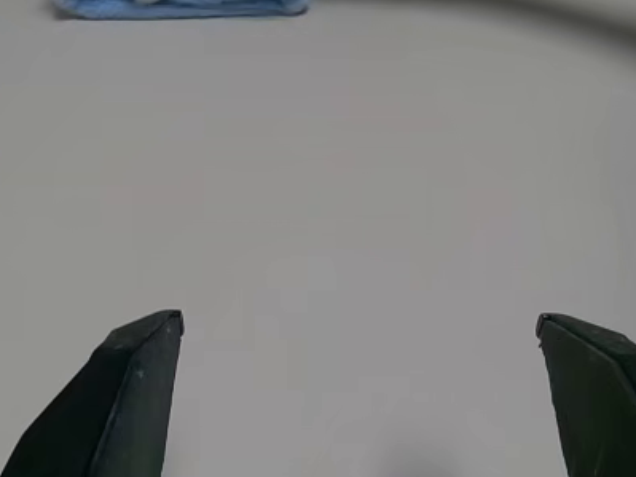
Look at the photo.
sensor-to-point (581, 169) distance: 0.303 metres
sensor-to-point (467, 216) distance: 0.272 metres
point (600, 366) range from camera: 0.099 metres
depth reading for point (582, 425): 0.102 metres
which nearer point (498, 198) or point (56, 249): point (56, 249)
